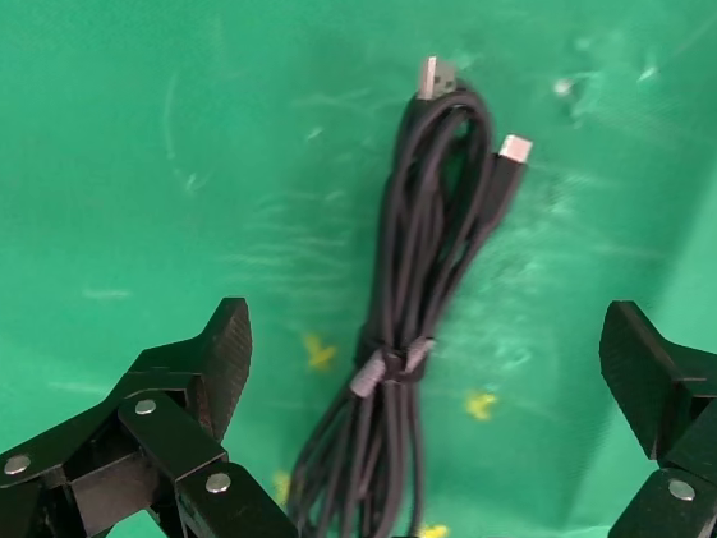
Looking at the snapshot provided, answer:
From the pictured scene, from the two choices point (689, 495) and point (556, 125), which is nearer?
point (689, 495)

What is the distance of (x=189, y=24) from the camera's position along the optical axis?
0.630ft

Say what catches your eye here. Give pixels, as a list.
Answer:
- data cable (417, 262)

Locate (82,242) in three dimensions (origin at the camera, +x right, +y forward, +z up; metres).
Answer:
(-0.103, 0.216, 0.010)

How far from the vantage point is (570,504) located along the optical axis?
212mm

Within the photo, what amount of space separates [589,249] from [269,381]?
129 mm

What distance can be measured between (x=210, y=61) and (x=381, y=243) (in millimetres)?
85

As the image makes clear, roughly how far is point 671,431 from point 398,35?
0.141 metres

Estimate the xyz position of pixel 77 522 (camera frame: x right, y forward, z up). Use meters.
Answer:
(-0.049, 0.100, -0.045)

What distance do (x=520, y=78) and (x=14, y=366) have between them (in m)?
0.223

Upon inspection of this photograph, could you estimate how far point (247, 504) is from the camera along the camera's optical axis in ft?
0.272

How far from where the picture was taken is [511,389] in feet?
0.671

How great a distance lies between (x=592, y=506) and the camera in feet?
0.692

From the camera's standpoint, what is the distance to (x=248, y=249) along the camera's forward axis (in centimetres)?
20.7

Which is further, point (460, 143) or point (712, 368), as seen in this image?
point (460, 143)

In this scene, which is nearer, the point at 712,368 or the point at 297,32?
the point at 712,368

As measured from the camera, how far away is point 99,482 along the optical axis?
101 mm

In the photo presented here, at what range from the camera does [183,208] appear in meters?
0.207
